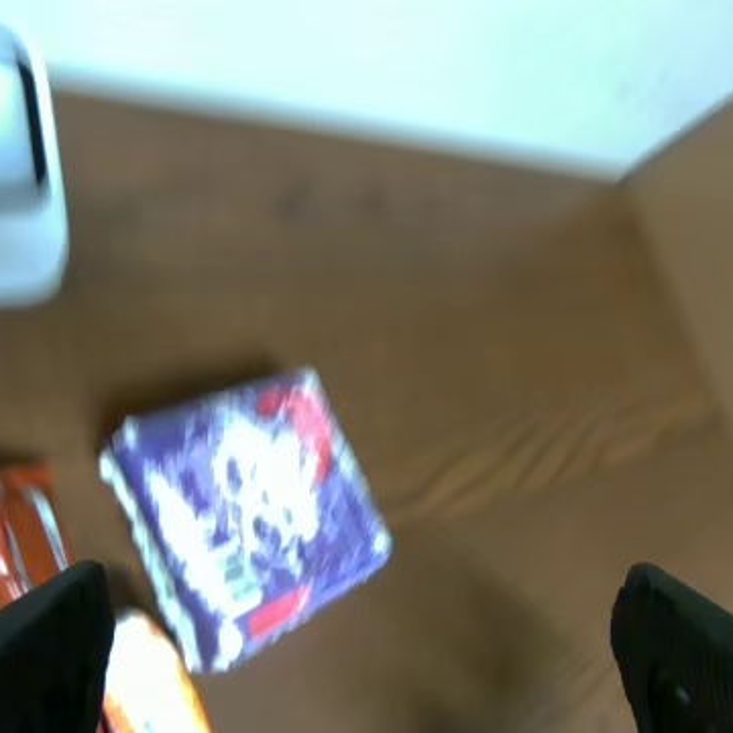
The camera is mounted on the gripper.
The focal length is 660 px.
Operator: In the direction the gripper is pointing, how far off is the purple pack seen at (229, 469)? Round it. Answer in a sentence.
Robot: The purple pack is 8 inches ahead.
Operator: Is the purple pack to your left, gripper-wise? (Y/N)
Robot: Y
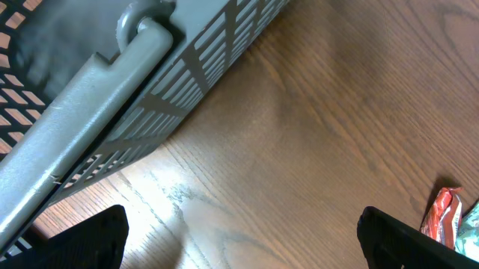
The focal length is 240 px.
Operator: In the direction the gripper is pointing, how far off is the gray basket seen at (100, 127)? Round it. Answer in a sentence.
Robot: The gray basket is 1 inch ahead.
Operator: Is the gray basket to your left, gripper-wise? (Y/N)
Robot: Y
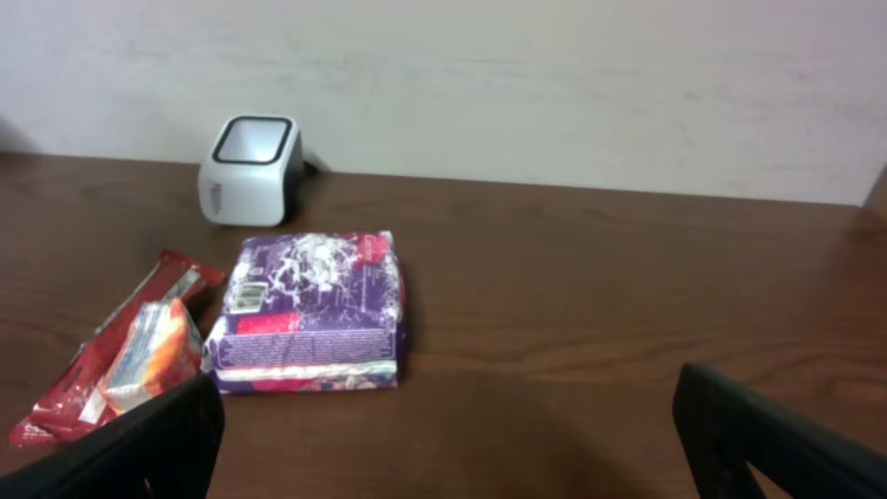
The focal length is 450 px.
Operator: In the direction the gripper is pointing, how far off is the purple snack pack? Round it. Answer in a sentence.
Robot: The purple snack pack is 6 inches ahead.
Operator: Is the white barcode scanner to your left, gripper-wise? (Y/N)
Robot: Y
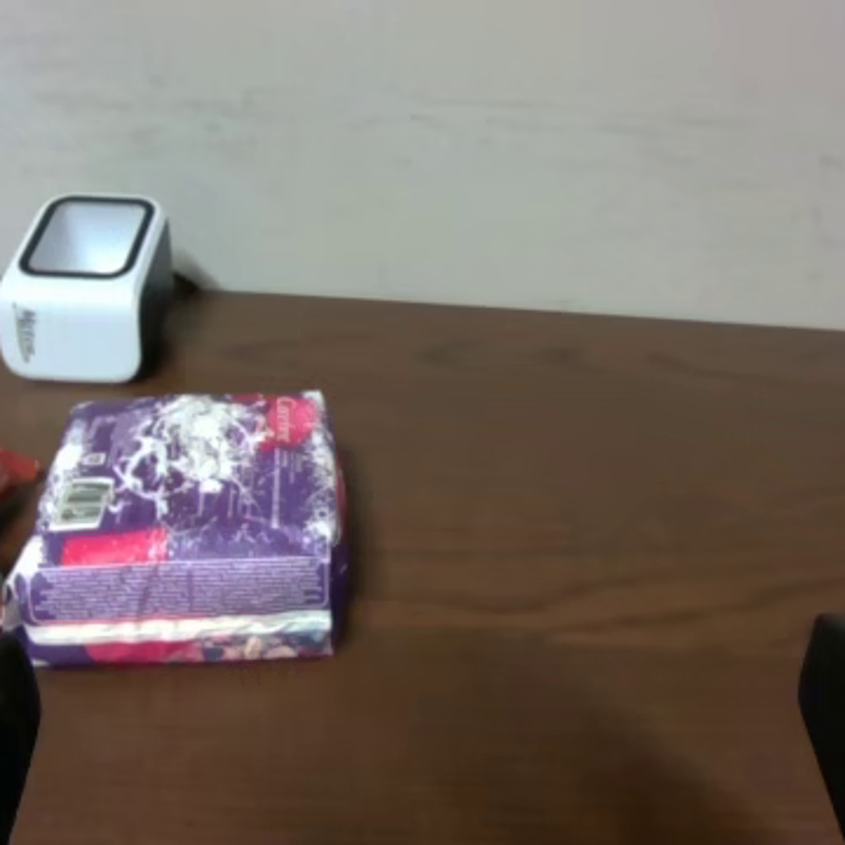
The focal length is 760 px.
Operator: In the direction the gripper is pointing, how far off is the white barcode scanner? Round it. Answer in a sentence.
Robot: The white barcode scanner is 15 inches ahead.
Operator: Is the white barcode scanner to your left, gripper-wise? (Y/N)
Robot: Y
